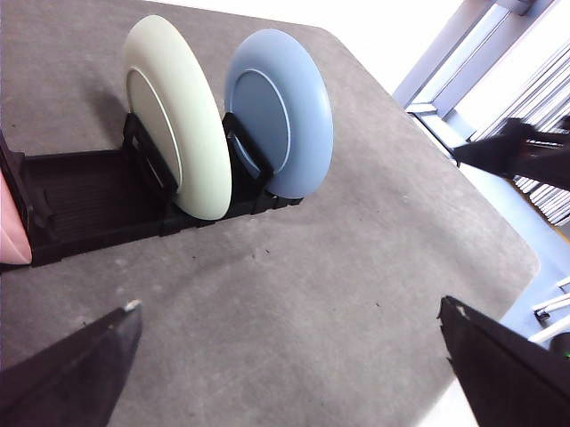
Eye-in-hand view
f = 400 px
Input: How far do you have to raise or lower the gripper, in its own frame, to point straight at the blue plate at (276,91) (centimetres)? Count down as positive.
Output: -4.4
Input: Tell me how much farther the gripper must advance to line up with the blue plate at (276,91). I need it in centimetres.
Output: 33.5
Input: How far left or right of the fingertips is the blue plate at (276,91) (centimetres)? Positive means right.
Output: -1.7
